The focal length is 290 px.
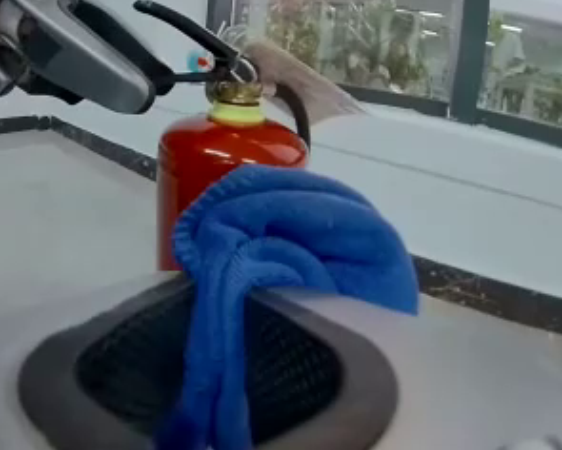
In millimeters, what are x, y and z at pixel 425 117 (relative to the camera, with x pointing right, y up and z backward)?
(413, 272, -747)

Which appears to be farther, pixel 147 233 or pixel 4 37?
pixel 147 233

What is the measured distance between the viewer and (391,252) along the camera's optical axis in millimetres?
131

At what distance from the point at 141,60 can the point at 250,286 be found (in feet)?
0.526

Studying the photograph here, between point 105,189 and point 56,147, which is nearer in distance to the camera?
point 105,189

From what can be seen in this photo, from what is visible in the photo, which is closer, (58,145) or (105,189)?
(105,189)

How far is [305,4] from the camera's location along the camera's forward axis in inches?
33.48

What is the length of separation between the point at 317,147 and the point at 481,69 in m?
0.519

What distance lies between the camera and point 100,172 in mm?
986

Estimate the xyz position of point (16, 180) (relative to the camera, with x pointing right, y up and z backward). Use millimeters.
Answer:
(-959, 99, -783)

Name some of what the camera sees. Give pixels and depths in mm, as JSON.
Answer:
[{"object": "blue cloth", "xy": [281, 216], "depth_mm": 113}]

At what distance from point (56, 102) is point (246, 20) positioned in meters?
1.189

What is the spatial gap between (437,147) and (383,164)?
0.122 metres

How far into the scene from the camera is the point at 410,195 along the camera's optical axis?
65.8 cm

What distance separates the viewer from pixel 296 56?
3.112 ft

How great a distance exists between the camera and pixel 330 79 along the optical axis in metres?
0.938

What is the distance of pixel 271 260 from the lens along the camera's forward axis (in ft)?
0.367

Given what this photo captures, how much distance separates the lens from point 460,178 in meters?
0.597
